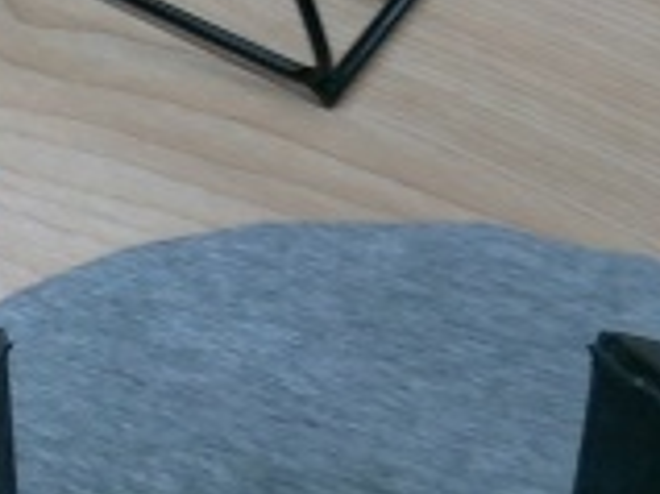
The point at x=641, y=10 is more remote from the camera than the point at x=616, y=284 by 4.7 centimeters.
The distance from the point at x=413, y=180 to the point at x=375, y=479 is 6.0 centimeters.
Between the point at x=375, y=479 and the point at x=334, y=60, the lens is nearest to the point at x=375, y=479.
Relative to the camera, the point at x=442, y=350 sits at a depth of 14.6 centimeters.
